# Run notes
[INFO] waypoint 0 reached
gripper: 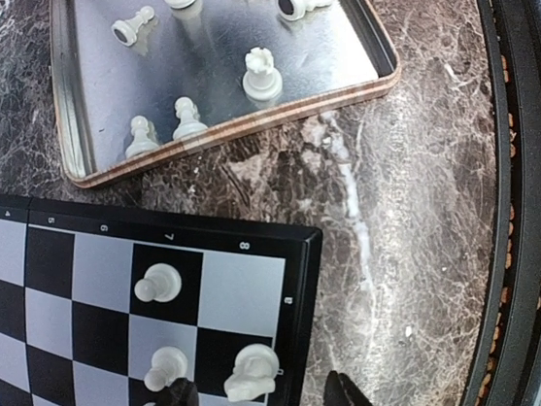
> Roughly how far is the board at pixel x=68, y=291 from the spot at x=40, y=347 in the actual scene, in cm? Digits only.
4.0
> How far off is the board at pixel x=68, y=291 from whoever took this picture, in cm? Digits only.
13.2
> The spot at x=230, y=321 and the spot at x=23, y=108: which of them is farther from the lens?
spot at x=23, y=108
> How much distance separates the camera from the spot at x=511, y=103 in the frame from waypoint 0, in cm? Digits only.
14.7
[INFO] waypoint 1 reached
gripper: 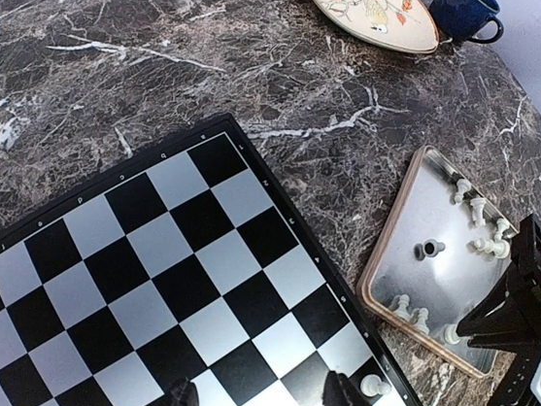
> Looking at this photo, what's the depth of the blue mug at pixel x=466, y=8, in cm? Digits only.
36.9
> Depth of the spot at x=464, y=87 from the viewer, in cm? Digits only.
38.5
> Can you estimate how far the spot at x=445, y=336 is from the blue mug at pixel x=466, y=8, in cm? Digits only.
43.4
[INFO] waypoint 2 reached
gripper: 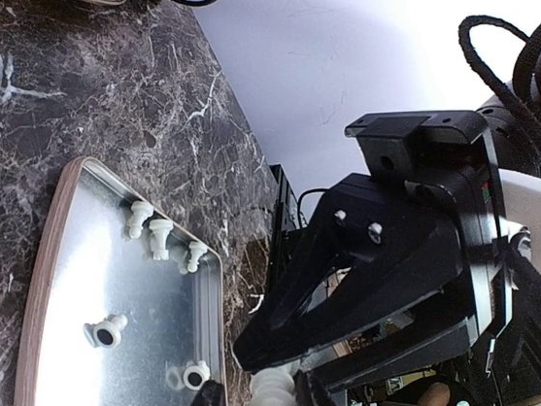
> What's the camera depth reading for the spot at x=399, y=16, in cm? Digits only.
49.0
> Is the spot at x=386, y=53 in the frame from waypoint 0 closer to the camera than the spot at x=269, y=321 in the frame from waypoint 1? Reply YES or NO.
YES
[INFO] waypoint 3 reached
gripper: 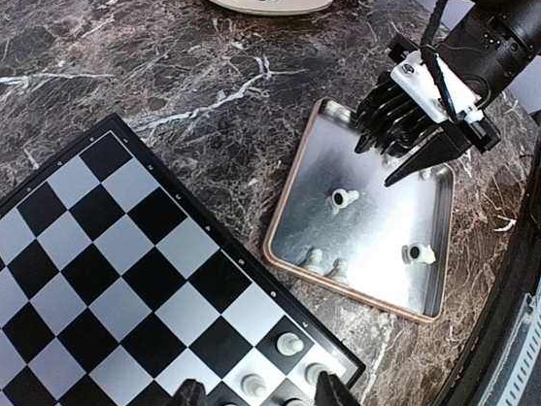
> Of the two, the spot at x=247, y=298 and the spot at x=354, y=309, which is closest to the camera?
spot at x=247, y=298
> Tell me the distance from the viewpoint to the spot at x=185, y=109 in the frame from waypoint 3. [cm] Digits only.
28.1
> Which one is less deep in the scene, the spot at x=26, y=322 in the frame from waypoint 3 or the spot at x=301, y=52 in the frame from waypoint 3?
spot at x=26, y=322 in the frame from waypoint 3
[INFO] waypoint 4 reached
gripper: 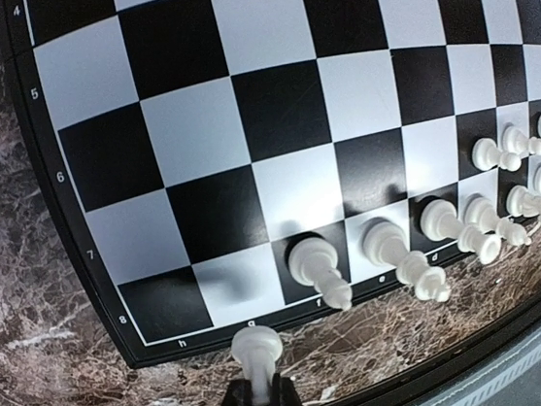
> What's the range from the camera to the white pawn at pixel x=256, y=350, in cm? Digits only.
10.1
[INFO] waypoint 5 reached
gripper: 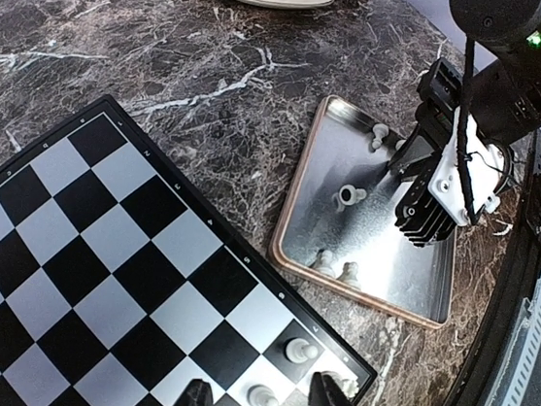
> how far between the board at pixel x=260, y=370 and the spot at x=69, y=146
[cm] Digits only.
19.0
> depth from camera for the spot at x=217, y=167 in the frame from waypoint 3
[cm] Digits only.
26.8
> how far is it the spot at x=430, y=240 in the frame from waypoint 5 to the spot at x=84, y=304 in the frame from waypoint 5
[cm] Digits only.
20.7
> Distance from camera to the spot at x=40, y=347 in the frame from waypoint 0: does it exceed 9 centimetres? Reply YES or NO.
YES
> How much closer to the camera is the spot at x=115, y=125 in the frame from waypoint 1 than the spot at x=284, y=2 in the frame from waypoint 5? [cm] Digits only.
7.9
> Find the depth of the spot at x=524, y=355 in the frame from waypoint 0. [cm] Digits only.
13.6
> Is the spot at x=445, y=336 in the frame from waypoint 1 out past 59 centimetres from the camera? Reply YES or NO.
NO
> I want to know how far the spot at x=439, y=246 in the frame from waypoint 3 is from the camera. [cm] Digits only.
29.3
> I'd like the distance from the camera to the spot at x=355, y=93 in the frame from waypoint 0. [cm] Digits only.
13.9
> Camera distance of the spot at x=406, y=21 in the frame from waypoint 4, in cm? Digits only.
11.4
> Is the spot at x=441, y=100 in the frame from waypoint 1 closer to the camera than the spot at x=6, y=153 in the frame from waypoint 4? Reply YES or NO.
NO
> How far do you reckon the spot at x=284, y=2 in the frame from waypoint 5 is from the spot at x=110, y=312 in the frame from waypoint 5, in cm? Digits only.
32.7
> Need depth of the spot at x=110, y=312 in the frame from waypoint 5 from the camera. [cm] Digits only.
16.7
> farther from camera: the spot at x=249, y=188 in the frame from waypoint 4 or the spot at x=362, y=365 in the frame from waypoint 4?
spot at x=362, y=365 in the frame from waypoint 4
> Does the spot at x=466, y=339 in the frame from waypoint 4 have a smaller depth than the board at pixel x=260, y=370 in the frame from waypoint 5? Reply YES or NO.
NO
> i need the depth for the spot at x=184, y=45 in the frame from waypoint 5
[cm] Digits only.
27.9
